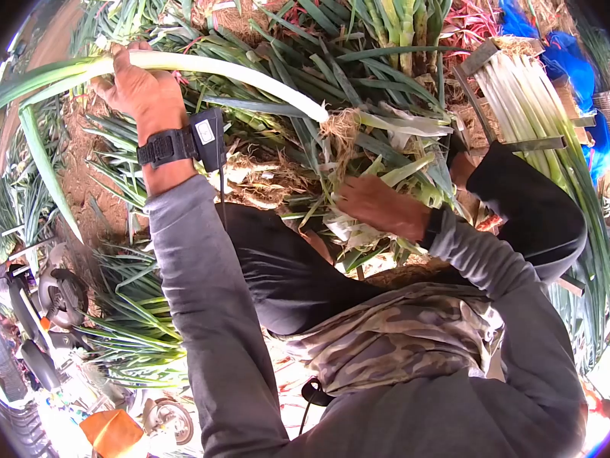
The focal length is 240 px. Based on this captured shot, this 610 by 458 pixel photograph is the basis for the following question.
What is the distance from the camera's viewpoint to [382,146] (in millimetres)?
533

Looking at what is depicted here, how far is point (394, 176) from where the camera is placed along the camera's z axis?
1.646 feet

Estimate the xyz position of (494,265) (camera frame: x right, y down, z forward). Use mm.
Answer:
(277, 51, 258)

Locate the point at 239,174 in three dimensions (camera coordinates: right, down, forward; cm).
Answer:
(-18.0, -15.0, 62.0)

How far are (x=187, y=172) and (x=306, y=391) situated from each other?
16.21 inches

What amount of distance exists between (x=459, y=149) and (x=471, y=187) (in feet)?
0.434

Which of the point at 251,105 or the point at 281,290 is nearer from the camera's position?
the point at 281,290

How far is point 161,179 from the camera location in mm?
211

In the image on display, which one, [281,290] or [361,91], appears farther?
[361,91]

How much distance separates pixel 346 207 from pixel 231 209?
19.4 centimetres

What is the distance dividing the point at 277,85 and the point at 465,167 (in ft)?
1.859

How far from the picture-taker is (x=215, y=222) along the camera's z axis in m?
0.266

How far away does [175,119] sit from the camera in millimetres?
208

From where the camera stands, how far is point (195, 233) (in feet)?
0.785

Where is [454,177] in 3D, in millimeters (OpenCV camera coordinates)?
(439, -155, 576)

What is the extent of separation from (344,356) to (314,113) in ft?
1.324

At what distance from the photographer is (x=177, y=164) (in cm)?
22.0

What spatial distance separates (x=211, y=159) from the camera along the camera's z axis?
0.765ft

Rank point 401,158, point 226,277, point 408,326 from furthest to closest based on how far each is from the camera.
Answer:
point 401,158 > point 408,326 > point 226,277

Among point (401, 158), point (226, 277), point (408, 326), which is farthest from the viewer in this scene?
point (401, 158)

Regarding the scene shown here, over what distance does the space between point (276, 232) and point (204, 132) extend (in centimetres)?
20.1

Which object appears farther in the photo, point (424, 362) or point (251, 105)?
point (251, 105)

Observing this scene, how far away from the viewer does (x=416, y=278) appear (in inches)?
17.75
